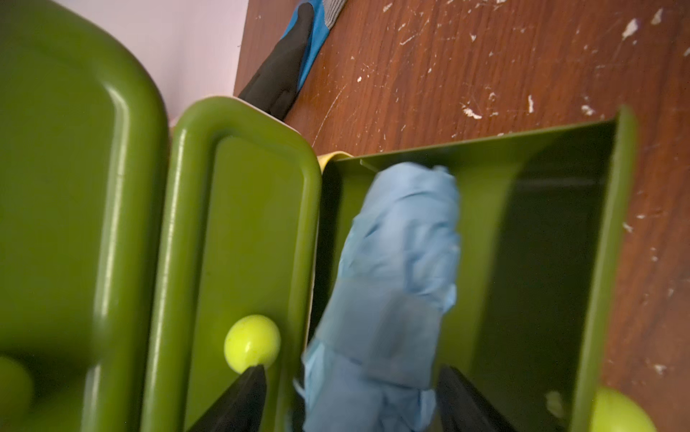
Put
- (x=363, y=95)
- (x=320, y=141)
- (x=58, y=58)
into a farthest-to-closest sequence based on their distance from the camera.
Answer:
(x=320, y=141)
(x=363, y=95)
(x=58, y=58)

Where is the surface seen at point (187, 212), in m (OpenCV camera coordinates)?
(-0.063, -0.008, 0.096)

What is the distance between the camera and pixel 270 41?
0.361 m

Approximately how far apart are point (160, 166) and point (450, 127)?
17.0cm

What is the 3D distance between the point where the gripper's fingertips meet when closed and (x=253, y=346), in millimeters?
40

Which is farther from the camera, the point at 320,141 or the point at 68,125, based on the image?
the point at 320,141

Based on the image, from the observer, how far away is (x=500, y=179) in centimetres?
14.0

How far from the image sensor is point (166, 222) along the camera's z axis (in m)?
0.094

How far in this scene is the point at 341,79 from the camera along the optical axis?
0.249 metres

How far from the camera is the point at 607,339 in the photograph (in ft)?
0.365

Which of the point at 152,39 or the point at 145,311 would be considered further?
the point at 152,39

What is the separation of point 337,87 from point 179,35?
13.59 inches

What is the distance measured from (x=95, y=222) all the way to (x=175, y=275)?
1.16 inches

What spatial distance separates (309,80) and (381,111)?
0.423 ft

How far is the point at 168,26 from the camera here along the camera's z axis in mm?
389

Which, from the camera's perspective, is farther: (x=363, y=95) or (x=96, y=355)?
(x=363, y=95)

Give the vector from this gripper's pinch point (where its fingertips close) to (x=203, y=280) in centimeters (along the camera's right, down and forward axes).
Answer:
(-6.0, -3.2, 0.8)

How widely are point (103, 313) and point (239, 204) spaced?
0.058 m

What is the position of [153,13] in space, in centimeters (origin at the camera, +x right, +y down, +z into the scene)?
(-29.6, -31.9, 37.4)

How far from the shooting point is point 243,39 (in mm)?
423

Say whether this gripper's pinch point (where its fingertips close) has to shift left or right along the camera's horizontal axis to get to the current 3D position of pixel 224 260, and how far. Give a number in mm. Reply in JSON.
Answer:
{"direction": "left", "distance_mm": 54}

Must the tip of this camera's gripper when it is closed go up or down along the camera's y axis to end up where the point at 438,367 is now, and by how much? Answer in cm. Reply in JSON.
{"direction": "down", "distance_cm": 2.9}

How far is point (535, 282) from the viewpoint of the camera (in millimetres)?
127

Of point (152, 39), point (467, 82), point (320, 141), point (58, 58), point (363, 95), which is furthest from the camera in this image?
point (152, 39)

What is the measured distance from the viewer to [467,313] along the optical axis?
0.148m

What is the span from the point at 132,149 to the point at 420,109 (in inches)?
7.03

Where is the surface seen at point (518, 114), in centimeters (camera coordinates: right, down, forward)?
(10.2, -6.7, 14.4)
